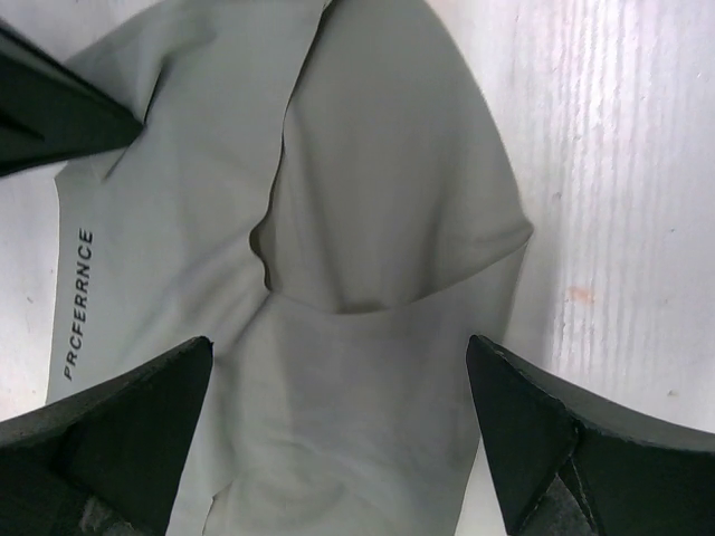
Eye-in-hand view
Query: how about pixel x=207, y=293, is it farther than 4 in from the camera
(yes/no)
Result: yes
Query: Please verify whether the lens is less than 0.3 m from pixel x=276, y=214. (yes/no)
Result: yes
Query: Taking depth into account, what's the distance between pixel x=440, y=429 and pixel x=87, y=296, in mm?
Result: roughly 179 mm
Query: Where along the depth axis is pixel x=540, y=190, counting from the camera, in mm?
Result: roughly 149 mm
